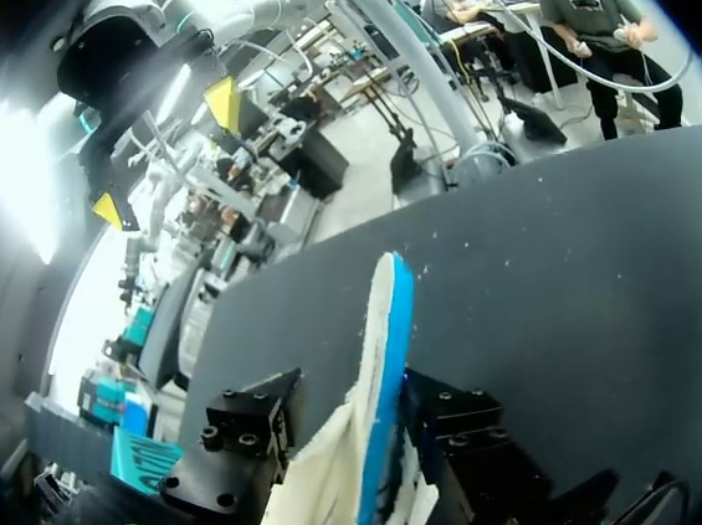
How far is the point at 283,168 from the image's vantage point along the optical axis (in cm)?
212.2

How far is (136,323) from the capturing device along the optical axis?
6.142 ft

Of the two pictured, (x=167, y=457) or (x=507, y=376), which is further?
(x=167, y=457)

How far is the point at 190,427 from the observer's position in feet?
1.230

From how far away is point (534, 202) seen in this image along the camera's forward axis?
0.623 ft

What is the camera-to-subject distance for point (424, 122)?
728mm

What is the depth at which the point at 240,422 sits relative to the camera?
68 mm

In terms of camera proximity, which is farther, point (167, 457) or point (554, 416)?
point (167, 457)

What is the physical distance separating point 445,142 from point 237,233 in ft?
6.365

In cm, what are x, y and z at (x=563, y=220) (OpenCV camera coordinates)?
(17.5, -3.9, 16.3)

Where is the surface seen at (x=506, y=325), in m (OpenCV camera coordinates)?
(0.110, 0.043, 0.159)

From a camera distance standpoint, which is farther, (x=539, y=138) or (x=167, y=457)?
(x=539, y=138)

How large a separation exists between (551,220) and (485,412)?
0.600 ft

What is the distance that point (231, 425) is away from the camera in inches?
2.66

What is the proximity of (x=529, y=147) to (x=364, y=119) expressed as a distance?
2712mm

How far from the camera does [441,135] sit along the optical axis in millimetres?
1628

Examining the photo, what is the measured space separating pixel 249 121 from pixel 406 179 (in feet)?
5.089
